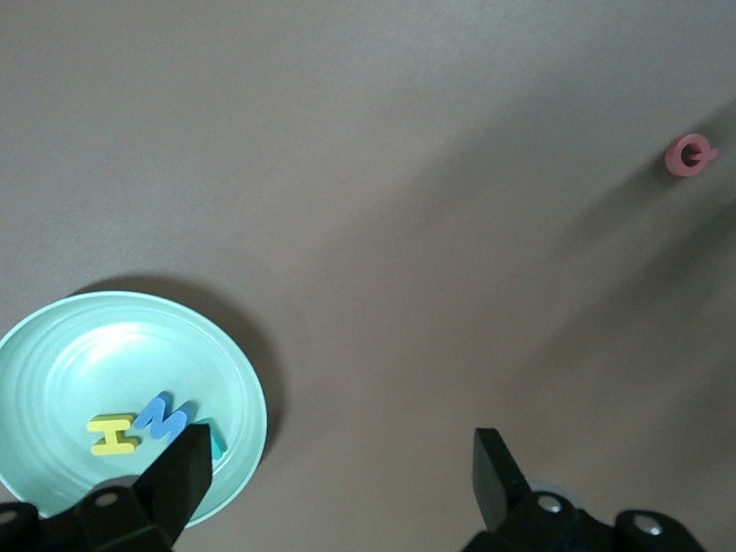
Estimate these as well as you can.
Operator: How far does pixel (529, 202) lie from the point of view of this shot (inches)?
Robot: Its depth is about 13.7 inches.
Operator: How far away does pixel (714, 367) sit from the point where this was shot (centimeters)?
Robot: Looks like 40.5 centimeters.
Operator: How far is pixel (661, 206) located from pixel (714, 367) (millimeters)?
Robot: I get 165 millimeters.
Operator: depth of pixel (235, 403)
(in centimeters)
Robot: The camera is 34.8 centimeters from pixel (235, 403).
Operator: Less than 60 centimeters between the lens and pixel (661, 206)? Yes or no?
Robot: Yes.
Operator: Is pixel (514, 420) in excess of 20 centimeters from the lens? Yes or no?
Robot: Yes.
